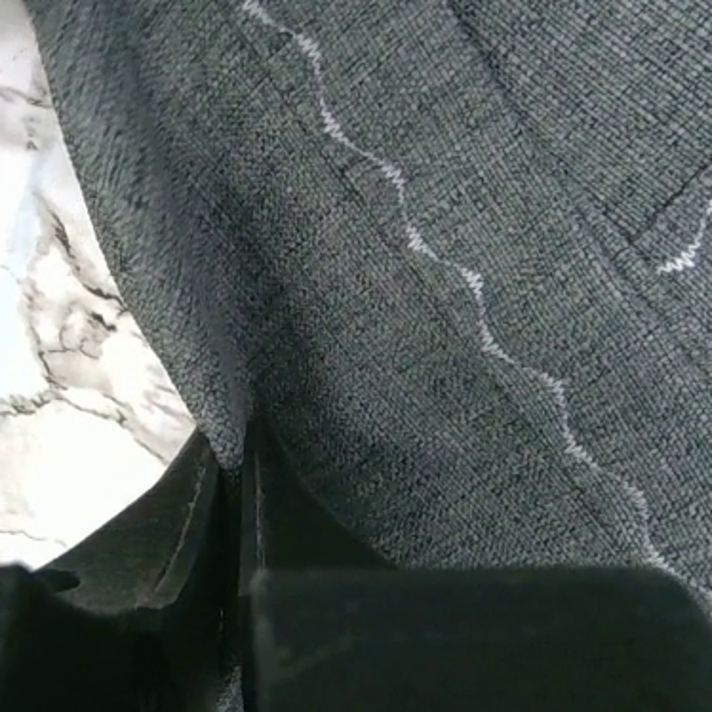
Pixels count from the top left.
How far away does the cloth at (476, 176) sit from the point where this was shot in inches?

5 inches

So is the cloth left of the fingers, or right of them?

right

